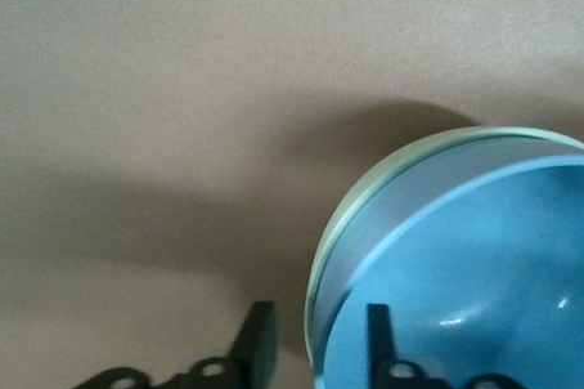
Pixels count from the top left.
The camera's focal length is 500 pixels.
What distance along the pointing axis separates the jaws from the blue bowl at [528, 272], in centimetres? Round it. 6
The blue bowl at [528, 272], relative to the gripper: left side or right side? right
